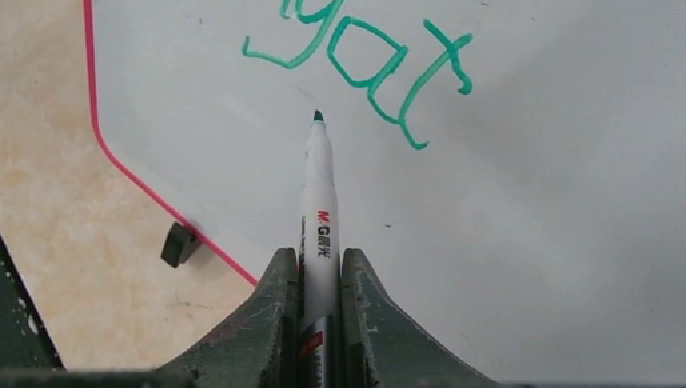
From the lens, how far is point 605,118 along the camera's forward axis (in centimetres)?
18.4

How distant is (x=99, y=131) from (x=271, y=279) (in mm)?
286

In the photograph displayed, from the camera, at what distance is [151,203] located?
1.320ft

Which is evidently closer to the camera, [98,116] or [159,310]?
[98,116]

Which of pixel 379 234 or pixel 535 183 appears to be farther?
pixel 379 234

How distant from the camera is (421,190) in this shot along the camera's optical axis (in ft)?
0.795

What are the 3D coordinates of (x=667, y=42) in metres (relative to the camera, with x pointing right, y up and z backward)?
(0.093, 0.044, -0.164)

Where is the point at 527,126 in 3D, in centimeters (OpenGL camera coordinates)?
(6.4, 2.4, -20.1)

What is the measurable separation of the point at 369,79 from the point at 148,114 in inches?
5.81

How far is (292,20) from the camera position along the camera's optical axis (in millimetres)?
234

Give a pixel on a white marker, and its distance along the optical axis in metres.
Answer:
(318,200), 0.150 metres

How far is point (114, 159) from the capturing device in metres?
0.360

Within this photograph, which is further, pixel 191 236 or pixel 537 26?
pixel 191 236

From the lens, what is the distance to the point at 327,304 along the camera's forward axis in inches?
4.27

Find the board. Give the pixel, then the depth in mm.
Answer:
(603, 100), 182 mm

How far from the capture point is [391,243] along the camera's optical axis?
26.9cm

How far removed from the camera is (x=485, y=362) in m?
0.274

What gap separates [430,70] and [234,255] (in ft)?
0.623

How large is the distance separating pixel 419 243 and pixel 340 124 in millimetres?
64
